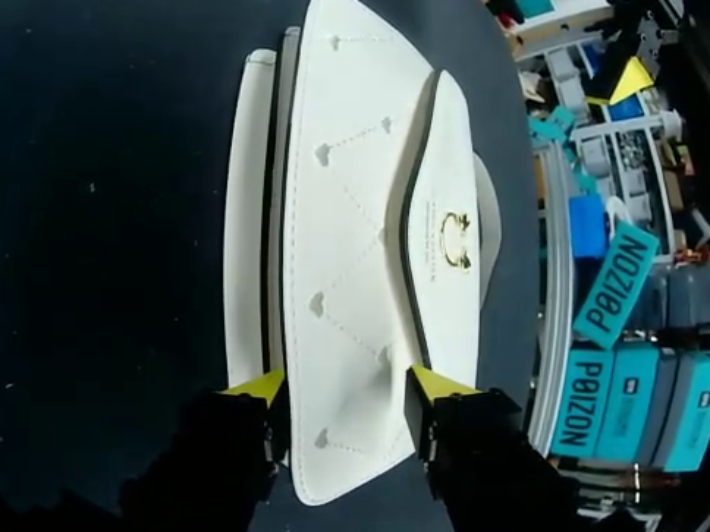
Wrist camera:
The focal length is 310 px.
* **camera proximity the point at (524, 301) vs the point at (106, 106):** the point at (106, 106)
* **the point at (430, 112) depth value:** 0.145 m
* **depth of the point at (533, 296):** 0.408 m
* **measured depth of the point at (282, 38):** 0.139 m
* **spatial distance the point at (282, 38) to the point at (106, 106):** 0.105 m
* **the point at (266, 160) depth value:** 0.135 m
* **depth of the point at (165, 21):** 0.093 m
